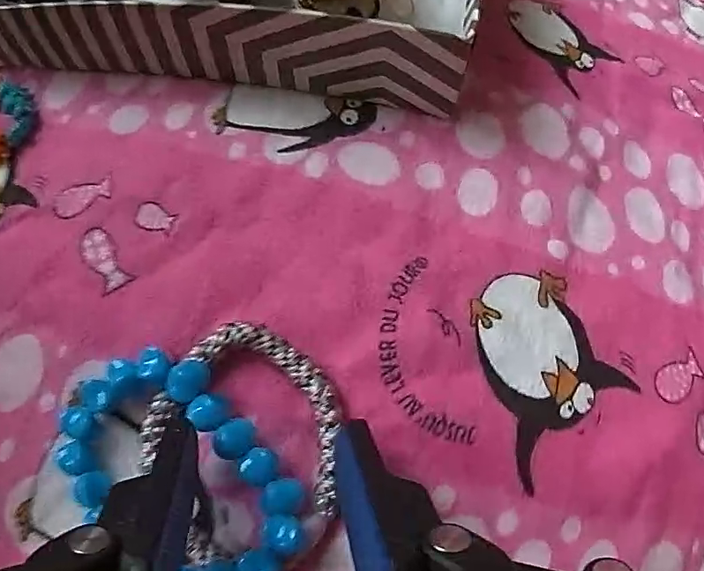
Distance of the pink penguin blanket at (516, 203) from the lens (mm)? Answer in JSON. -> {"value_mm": 163}
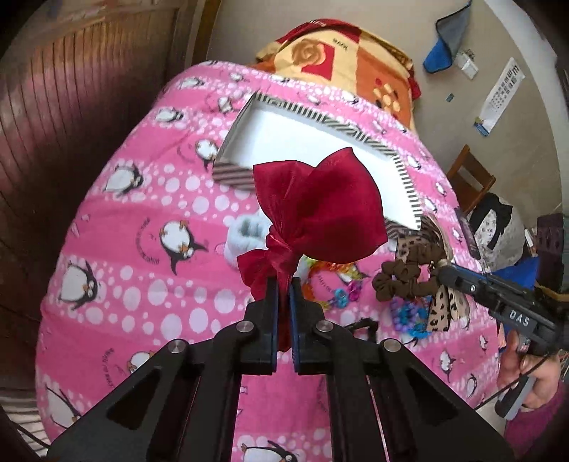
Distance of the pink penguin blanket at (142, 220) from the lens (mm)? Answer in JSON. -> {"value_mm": 193}
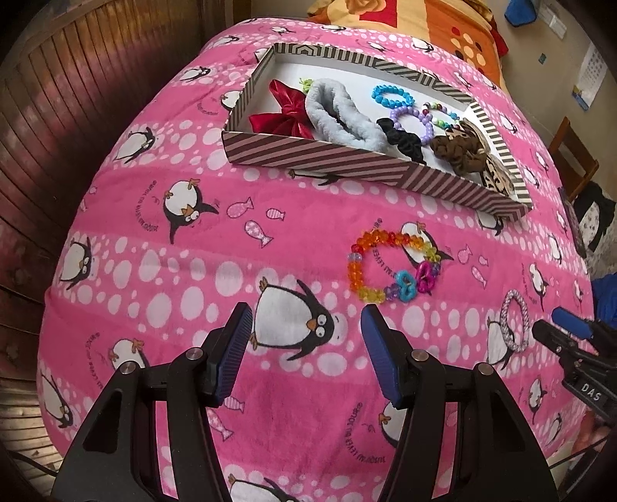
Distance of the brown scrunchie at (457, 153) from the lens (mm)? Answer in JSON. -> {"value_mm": 196}
